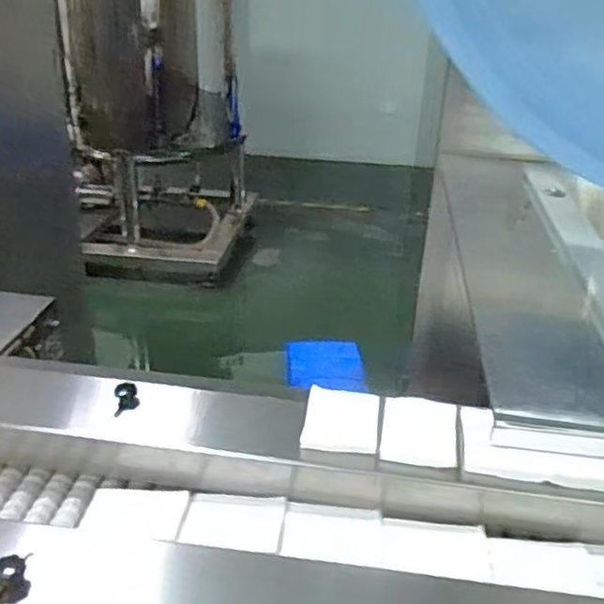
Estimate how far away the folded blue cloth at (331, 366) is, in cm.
112.0
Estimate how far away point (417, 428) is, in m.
0.62
